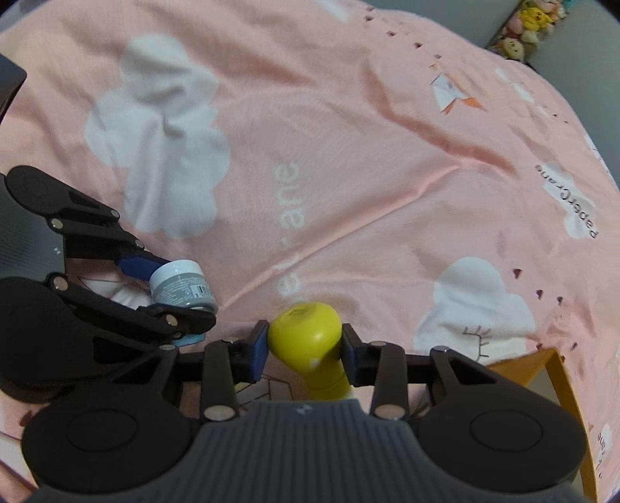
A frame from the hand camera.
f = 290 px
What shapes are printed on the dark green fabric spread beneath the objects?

The fabric is pink rather than dark green, and it is printed with white clouds, among other designs.

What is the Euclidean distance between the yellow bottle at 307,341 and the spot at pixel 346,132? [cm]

17.4 centimetres

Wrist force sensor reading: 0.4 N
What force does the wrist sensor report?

0.4 N

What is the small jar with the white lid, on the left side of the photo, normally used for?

A small lidded jar of this kind is normally used for storing a small quantity of a substance.

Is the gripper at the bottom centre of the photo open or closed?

Closed around an object

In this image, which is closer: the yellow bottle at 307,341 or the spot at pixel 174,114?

The yellow bottle at 307,341

